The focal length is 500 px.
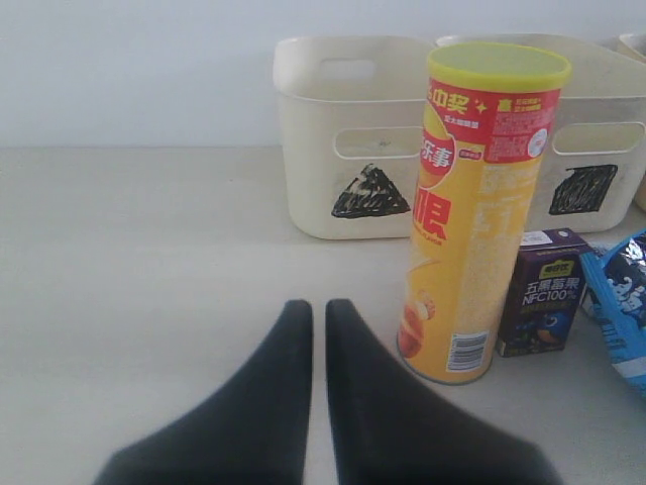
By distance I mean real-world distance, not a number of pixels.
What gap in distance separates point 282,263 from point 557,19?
456 mm

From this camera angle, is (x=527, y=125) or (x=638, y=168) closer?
(x=527, y=125)

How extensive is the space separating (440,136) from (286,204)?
315 mm

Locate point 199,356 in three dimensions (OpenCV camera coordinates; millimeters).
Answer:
(-88, 98, 359)

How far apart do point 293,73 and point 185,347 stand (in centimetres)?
35.2

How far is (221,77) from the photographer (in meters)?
0.64

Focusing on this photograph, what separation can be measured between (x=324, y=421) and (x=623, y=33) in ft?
1.96

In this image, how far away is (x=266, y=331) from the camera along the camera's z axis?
37.9cm

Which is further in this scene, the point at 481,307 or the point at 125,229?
the point at 125,229

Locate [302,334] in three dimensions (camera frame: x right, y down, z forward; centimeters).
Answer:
(-0.4, 2.2, 9.7)

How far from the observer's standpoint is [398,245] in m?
0.48

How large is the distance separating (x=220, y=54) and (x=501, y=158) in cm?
46.7

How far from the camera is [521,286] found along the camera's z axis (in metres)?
0.32

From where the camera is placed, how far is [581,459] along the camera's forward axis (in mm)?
291

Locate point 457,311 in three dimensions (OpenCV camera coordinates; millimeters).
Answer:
(82, 55, 301)

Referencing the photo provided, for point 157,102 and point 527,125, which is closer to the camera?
point 527,125

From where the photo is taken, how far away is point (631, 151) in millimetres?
433

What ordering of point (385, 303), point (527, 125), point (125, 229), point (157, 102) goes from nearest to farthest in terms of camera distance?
point (527, 125) → point (385, 303) → point (125, 229) → point (157, 102)

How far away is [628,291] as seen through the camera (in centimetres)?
30.5

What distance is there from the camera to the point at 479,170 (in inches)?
9.77

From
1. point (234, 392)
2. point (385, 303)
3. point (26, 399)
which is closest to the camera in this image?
point (234, 392)

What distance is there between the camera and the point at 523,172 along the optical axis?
0.813 feet

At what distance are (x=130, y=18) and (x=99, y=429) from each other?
47.6cm
